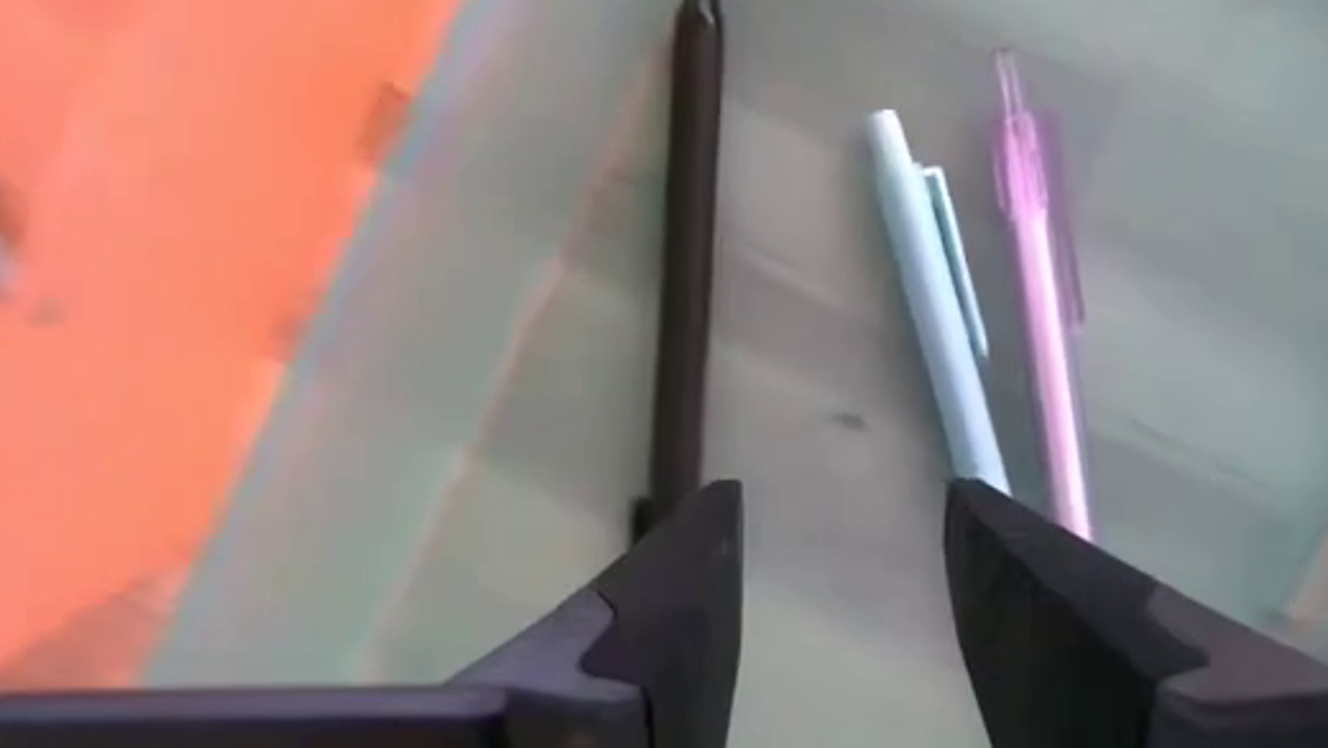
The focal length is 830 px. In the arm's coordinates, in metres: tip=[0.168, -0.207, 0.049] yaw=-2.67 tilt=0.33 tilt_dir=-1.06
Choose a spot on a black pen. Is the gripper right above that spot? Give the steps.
Black pen: at (695, 54)
Where the gripper would land: (833, 454)
Gap right in the picture ≈ -0.028 m
Gap up in the picture ≈ 0.079 m
Picture right, in the arm's axes = (cos(yaw), sin(yaw)) = (cos(-2.67), sin(-2.67)) = (-0.891, -0.454)
Picture up, in the arm's axes = (-sin(yaw), cos(yaw)) = (0.454, -0.891)
Move = gap right × picture right + gap up × picture up = -0.028 × (-0.891, -0.454) + 0.079 × (0.454, -0.891) = (0.061, -0.058) m
Goal = tip + move = (0.168, -0.207) + (0.061, -0.058) = (0.229, -0.265) m
Length of the move = √(0.061² + (-0.058)²) = 0.084 m
Lined up (within 0.02 m)? 0.084 ≥ 0.02, so no
